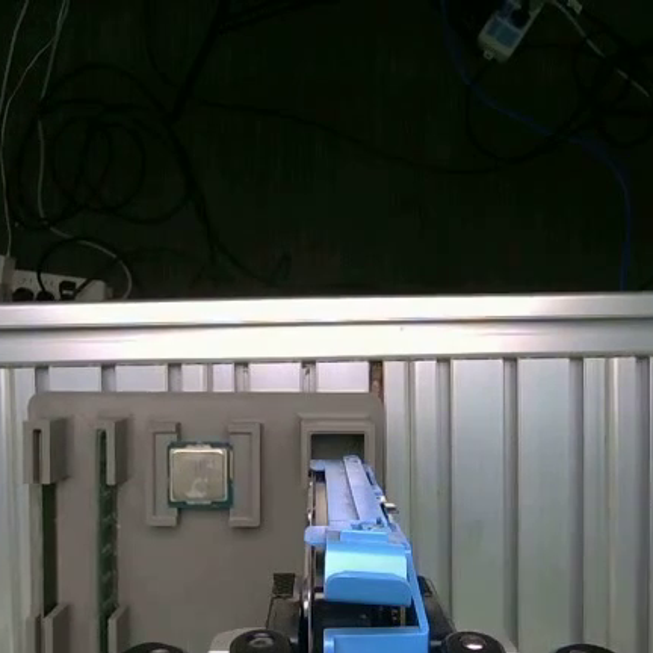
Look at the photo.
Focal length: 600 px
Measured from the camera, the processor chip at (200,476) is 34 cm away.
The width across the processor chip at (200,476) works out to 3 cm.
